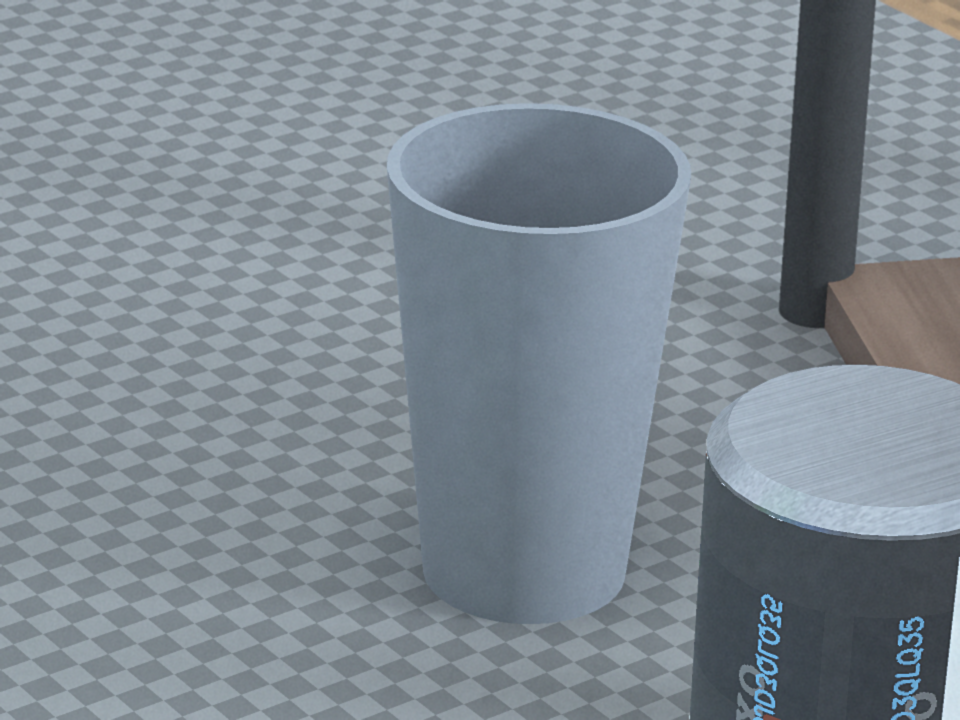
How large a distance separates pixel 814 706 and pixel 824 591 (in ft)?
0.09

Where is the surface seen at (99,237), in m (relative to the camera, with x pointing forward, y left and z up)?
(1.127, 0.108, 0.035)

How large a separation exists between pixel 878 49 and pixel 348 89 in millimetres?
172

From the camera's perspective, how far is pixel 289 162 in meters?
1.18

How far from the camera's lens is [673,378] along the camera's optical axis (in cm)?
106.2

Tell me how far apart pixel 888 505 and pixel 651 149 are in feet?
0.65

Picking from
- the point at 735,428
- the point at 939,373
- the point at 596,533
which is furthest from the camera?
the point at 939,373

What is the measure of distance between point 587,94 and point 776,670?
0.47 m

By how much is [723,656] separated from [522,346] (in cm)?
13.7

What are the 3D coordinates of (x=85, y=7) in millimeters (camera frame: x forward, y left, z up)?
(1274, 127, 113)

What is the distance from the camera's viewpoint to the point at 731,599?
78.3 centimetres

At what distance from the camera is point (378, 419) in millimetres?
1037

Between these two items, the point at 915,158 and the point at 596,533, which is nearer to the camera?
the point at 596,533

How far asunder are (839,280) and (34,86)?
278 millimetres

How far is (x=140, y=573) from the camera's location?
0.97m

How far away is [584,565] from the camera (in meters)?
0.94

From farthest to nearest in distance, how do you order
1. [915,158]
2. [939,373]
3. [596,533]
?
[915,158] > [939,373] > [596,533]

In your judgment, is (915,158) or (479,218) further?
(915,158)

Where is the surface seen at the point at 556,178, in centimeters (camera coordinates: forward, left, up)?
(95.5, -1.8, 4.4)

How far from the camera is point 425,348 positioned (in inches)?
36.28

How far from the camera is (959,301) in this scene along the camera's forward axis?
1.07 m

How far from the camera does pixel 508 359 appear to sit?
2.981 ft

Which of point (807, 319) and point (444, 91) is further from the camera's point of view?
point (444, 91)
